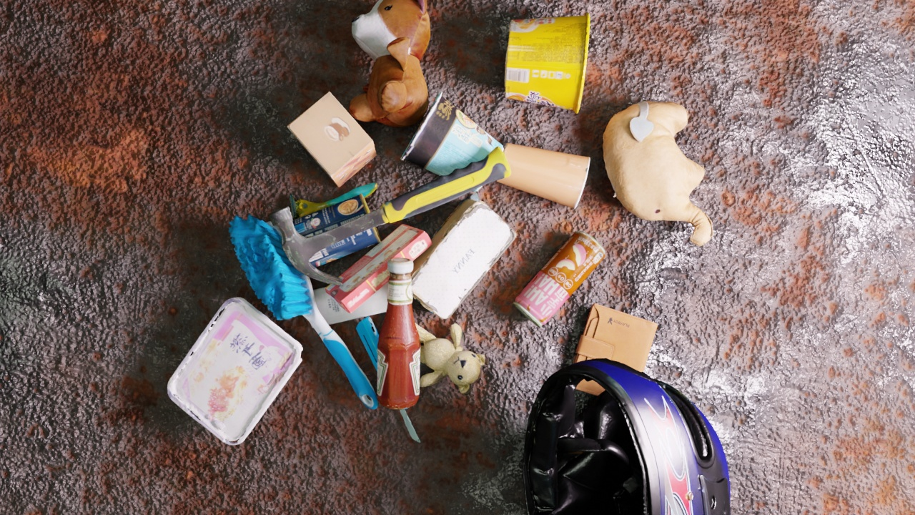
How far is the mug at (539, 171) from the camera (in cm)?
95.9
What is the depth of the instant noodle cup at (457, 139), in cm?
94.1
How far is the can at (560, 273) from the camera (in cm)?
95.9
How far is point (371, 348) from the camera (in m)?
0.947
